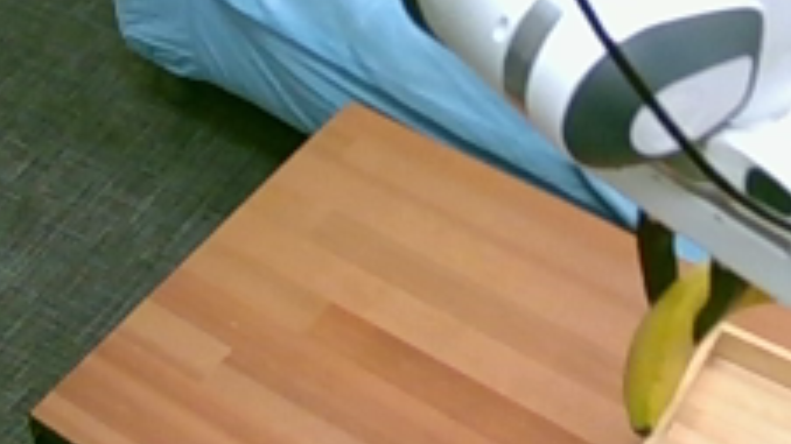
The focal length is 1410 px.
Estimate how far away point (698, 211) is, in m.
0.82
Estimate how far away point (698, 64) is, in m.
0.64
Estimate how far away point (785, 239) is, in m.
0.77
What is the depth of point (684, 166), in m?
0.77
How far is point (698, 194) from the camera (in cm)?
81.0
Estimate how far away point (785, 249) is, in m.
0.78
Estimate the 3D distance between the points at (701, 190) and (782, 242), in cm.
5.6
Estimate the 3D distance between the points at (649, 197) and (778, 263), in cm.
9.3
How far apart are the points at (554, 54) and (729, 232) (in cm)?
21.1
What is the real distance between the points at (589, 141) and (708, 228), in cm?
19.0
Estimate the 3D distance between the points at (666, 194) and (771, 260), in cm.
7.5
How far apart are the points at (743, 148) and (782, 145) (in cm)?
2.1
